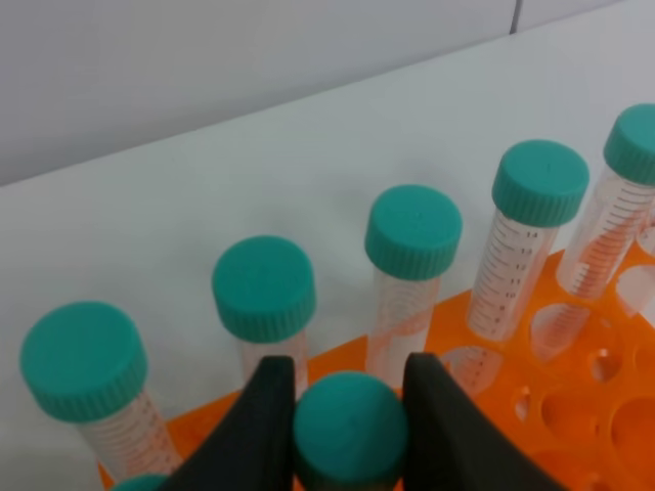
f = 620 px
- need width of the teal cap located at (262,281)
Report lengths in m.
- Best guess: 0.019m.
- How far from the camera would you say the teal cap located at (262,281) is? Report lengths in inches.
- 4.6in or so.
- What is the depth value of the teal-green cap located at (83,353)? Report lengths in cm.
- 10.7cm or so.
